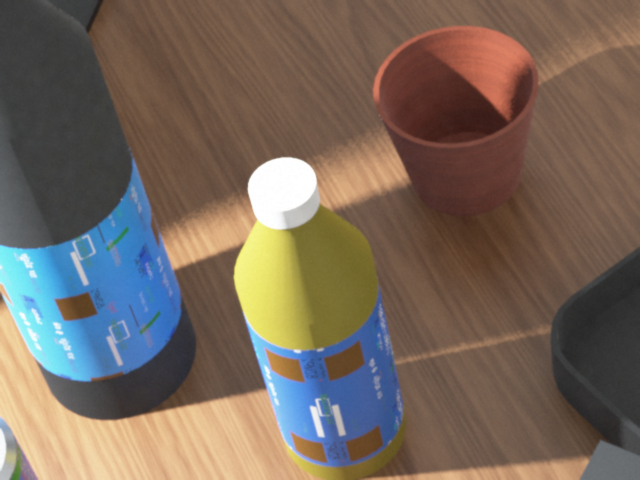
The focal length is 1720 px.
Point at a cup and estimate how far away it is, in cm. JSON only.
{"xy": [459, 107], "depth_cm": 101.5}
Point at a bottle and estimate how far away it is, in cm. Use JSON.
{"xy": [319, 328], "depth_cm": 79.0}
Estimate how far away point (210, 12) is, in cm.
113.0
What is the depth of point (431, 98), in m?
1.007
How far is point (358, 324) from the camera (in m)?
0.803
